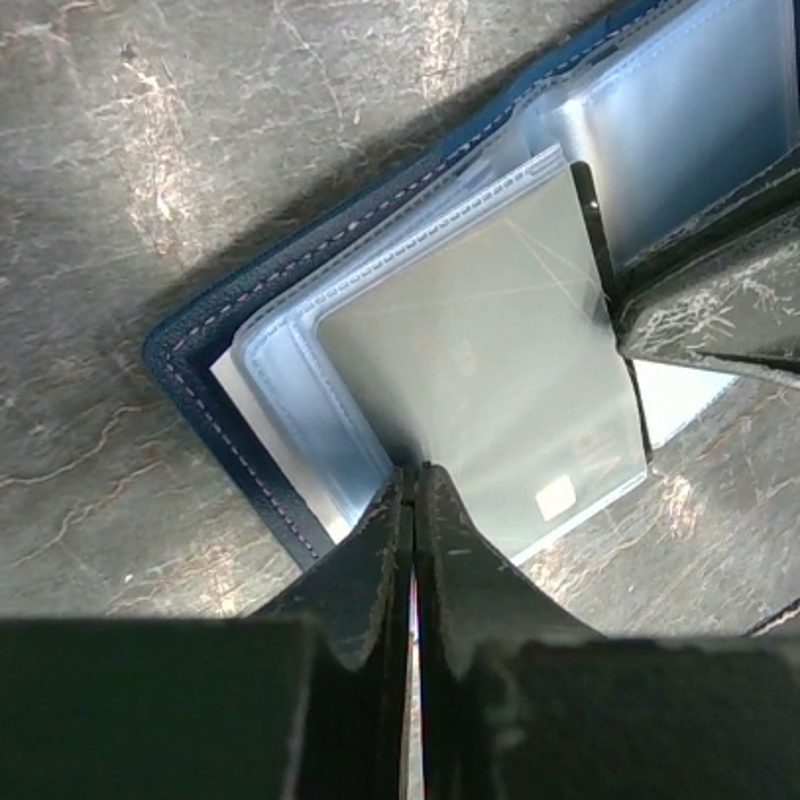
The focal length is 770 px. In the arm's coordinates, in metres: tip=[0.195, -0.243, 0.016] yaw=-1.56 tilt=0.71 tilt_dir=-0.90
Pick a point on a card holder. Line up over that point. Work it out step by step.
Card holder: pixel (533, 116)
Where the gripper would land: (385, 463)
Offset right in the image ≈ 0.026 m
Offset up in the image ≈ 0.067 m
Image right, in the arm's axes = (cos(yaw), sin(yaw)) = (cos(-1.56), sin(-1.56)) = (0.011, -1.000)
Image up, in the arm's axes = (-sin(yaw), cos(yaw)) = (1.000, 0.011)
Move = offset right × image right + offset up × image up = 0.026 × (0.011, -1.000) + 0.067 × (1.000, 0.011) = (0.067, -0.025) m
Goal = tip + move = (0.195, -0.243) + (0.067, -0.025) = (0.262, -0.268) m
Length of the move = √(0.067² + (-0.025)²) = 0.072 m
Lined up already (within 0.02 m)? 0.072 ≥ 0.02, so no
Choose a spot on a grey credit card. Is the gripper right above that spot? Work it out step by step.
Grey credit card: pixel (480, 364)
Where the gripper would land: (385, 463)
Offset right in the image ≈ 0.014 m
Offset up in the image ≈ 0.024 m
Image right, in the arm's axes = (cos(yaw), sin(yaw)) = (cos(-1.56), sin(-1.56)) = (0.011, -1.000)
Image up, in the arm's axes = (-sin(yaw), cos(yaw)) = (1.000, 0.011)
Move = offset right × image right + offset up × image up = 0.014 × (0.011, -1.000) + 0.024 × (1.000, 0.011) = (0.024, -0.014) m
Goal = tip + move = (0.195, -0.243) + (0.024, -0.014) = (0.219, -0.257) m
Length of the move = √(0.024² + (-0.014)²) = 0.028 m
Lined up (within 0.02 m)? 0.028 ≥ 0.02, so no
